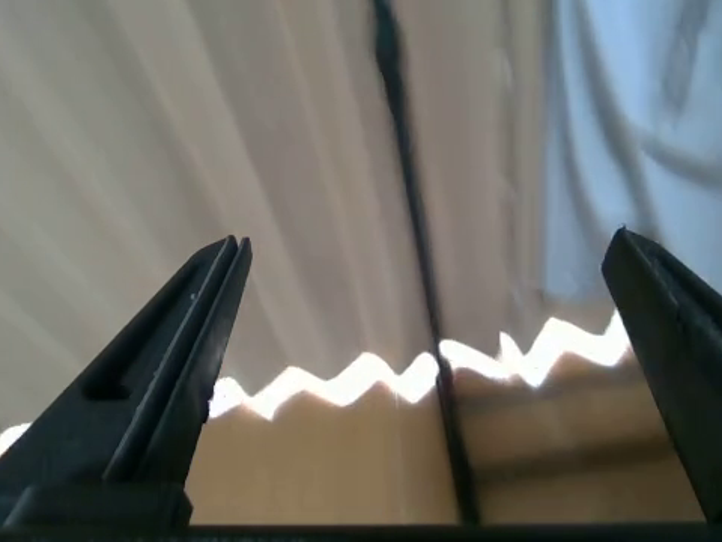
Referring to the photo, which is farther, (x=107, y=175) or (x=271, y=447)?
(x=271, y=447)

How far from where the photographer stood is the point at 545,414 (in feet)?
3.34

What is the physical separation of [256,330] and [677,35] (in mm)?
909

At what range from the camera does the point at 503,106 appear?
70.3 centimetres

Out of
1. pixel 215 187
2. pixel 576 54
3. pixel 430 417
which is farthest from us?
pixel 430 417

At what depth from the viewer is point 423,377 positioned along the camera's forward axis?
1.16m

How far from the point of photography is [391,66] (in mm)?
493

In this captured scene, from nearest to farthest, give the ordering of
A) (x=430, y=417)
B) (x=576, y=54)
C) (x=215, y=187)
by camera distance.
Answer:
(x=576, y=54) → (x=215, y=187) → (x=430, y=417)

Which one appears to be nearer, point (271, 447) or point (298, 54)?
point (298, 54)

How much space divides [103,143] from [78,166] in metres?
0.06

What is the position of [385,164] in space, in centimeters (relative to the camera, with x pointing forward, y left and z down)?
(79.1, -4.1, -17.2)

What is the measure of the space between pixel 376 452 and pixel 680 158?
0.80 meters

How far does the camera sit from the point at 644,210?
67.9cm

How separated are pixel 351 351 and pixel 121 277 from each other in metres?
0.50

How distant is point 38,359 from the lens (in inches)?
45.50

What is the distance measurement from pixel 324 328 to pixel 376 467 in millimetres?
313

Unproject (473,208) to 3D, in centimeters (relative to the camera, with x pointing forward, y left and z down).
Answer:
(85.3, -19.7, -11.1)

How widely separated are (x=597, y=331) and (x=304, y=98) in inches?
31.52

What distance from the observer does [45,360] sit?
3.806ft

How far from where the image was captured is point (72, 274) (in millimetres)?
955

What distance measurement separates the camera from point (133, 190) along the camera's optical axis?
2.679 ft

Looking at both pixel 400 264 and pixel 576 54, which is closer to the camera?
pixel 576 54

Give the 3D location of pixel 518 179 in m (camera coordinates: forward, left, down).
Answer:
(0.787, -0.257, -0.150)
